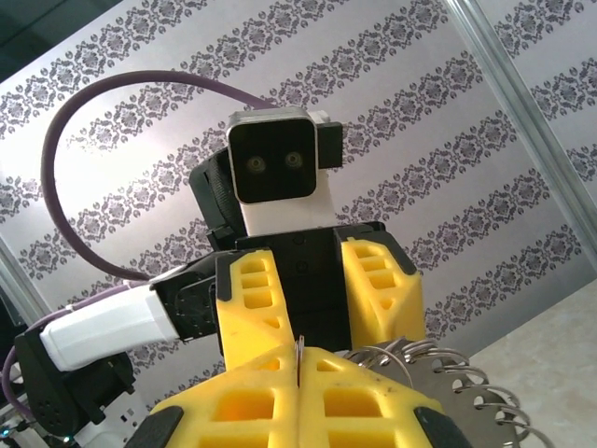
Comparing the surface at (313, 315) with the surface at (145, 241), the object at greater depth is the surface at (145, 241).
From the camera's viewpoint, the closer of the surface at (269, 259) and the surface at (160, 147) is the surface at (269, 259).
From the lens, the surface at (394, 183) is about 0.732m away.
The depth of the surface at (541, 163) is 0.723m.
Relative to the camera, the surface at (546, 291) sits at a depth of 0.748m.
